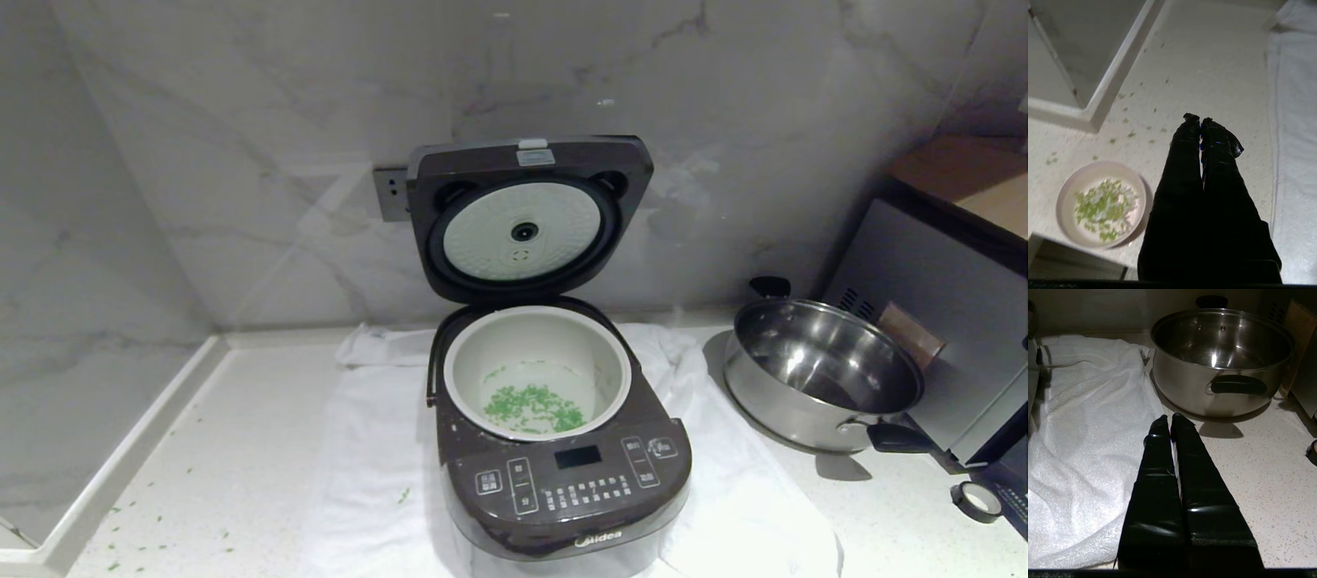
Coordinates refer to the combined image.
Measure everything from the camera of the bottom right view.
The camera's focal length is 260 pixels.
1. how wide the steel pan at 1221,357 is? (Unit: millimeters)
About 223 mm.
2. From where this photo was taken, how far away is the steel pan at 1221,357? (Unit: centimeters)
Looks like 55 cm.
